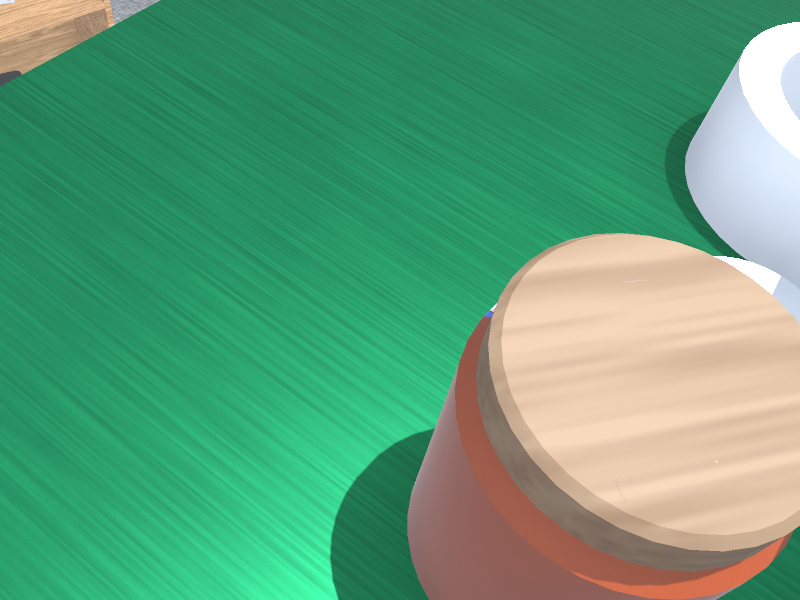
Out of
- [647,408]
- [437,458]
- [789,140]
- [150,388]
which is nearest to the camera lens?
[647,408]

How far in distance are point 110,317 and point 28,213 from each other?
0.055 m

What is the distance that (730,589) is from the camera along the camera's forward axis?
14.2cm

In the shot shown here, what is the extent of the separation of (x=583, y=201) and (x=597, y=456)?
0.191 metres

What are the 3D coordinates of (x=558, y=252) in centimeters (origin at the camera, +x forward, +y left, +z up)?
(15.6, -3.2, 1.0)

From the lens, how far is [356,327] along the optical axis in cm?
25.7

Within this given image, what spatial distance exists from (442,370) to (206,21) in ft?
0.655

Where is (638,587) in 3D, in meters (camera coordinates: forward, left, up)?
(0.137, -0.043, -0.051)

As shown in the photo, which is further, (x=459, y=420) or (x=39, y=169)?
(x=39, y=169)

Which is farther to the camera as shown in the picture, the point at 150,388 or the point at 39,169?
the point at 39,169

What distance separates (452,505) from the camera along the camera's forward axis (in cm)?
16.4

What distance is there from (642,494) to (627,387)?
20 mm

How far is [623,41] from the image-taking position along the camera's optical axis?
0.374 metres

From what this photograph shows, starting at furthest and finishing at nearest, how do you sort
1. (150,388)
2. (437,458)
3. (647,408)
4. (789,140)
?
(789,140), (150,388), (437,458), (647,408)

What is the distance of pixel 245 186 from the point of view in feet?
0.943

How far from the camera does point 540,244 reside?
0.289m

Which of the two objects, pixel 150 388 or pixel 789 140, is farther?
pixel 789 140

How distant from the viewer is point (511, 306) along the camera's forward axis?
0.482 ft

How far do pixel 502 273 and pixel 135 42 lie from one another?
7.36 inches

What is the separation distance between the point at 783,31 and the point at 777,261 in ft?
0.315

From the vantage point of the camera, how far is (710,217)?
12.03 inches

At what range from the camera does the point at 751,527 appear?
0.415 feet

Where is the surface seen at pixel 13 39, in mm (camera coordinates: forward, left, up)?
(1566, 788, 531)
